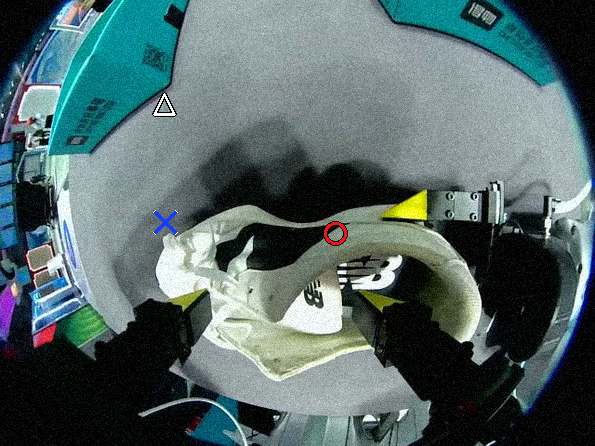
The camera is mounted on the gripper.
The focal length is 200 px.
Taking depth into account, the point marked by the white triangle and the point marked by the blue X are 16.8 centimeters apart.
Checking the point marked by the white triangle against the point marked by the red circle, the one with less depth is the point marked by the red circle.
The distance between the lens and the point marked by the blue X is 22.9 centimeters.
